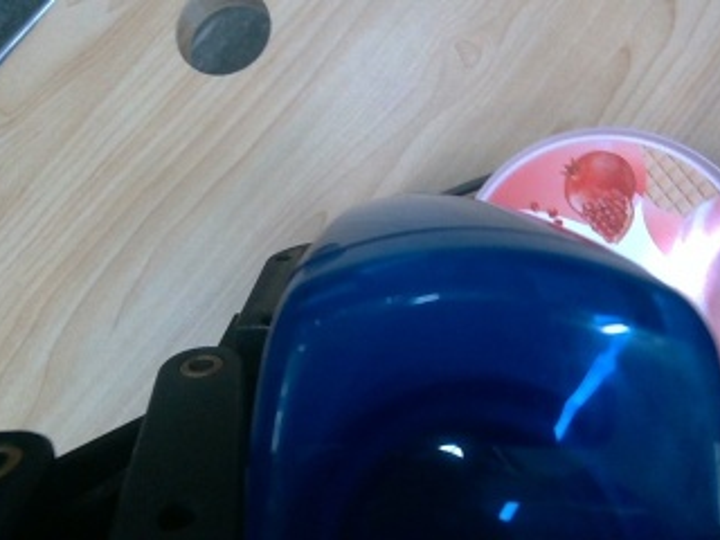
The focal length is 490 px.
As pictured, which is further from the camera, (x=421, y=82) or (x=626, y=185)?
(x=421, y=82)

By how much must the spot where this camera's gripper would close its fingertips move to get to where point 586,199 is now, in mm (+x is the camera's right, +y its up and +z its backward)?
(62, 30, -39)

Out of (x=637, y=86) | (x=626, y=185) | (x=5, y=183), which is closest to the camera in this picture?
(x=626, y=185)

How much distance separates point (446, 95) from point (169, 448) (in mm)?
215

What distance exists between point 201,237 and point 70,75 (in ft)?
0.38

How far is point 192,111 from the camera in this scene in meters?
0.24

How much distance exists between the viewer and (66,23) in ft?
0.84

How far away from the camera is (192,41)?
0.834ft

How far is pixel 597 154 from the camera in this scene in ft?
0.51

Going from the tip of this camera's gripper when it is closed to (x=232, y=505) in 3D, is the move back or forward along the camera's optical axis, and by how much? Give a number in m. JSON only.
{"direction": "back", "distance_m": 0.061}

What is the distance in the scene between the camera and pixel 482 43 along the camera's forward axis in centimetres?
23.7

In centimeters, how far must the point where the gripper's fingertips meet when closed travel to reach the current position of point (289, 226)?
13.1

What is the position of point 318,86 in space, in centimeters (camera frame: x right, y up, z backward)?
(-2.1, 9.1, -24.1)

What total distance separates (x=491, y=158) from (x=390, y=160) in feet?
0.16

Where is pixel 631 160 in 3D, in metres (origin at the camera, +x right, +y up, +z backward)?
(0.085, 0.034, -0.153)

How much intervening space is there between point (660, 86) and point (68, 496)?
0.27 metres

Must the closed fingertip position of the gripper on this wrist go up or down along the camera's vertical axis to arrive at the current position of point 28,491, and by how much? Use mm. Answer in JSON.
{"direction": "down", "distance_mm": 18}

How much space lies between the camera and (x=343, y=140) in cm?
23.7

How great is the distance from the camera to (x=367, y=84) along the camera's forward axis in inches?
9.42

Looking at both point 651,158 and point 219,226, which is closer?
point 651,158

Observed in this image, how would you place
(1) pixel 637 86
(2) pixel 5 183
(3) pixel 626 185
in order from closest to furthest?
(3) pixel 626 185 → (1) pixel 637 86 → (2) pixel 5 183

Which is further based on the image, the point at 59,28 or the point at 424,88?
the point at 59,28

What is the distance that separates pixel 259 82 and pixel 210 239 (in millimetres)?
83

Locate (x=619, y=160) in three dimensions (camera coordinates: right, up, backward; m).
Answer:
(0.082, 0.034, -0.154)

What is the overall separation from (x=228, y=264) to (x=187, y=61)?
10.9 centimetres

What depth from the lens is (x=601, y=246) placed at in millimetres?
149

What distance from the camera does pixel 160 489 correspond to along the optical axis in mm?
54
